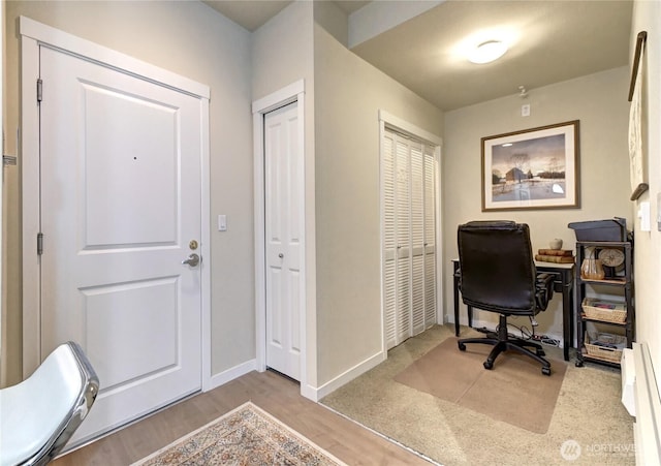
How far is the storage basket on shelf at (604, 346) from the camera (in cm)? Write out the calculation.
Edges: (583, 348), (625, 348)
Actual span ≈ 31.9 cm
Apparent span = 625 − 583 = 42 px
Focal length ≈ 310 px
Depth = focal length × actual span / apparent span = 310 × 31.9 / 42 = 235.5 cm
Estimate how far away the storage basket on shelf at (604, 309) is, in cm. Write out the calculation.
Edges: (581, 307), (626, 313)
Actual span ≈ 34.3 cm
Apparent span = √((626 − 581)² + (313 − 307)²) = 45 px
Depth = focal length × actual span / apparent span = 310 × 34.3 / 45 = 236.3 cm
